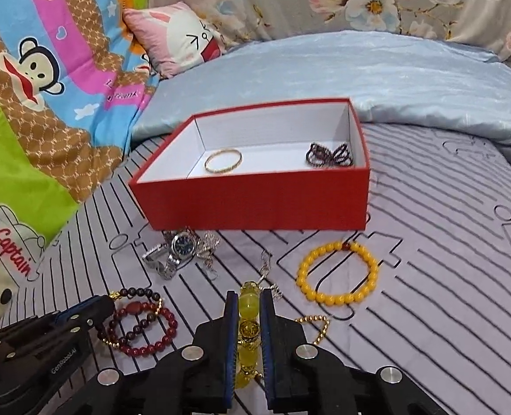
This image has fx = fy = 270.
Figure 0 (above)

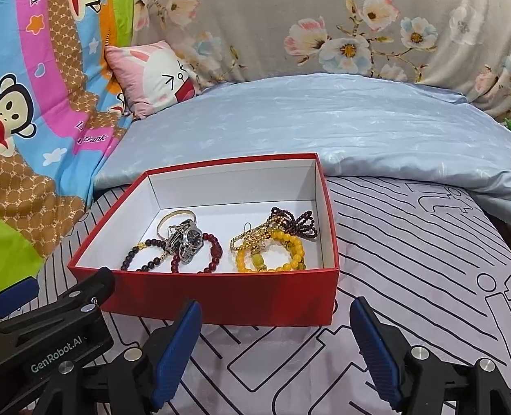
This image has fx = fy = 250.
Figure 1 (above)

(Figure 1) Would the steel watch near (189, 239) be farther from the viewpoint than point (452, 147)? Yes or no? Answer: no
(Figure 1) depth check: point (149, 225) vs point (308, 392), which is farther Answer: point (149, 225)
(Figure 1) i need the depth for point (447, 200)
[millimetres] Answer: ~284 millimetres
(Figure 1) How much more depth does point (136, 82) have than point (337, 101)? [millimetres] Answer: ~114 millimetres
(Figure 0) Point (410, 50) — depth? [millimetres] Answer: ~717 millimetres
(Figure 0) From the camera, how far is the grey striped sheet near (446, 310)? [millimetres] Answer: ~156 millimetres
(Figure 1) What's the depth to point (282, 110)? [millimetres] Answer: ~602 millimetres
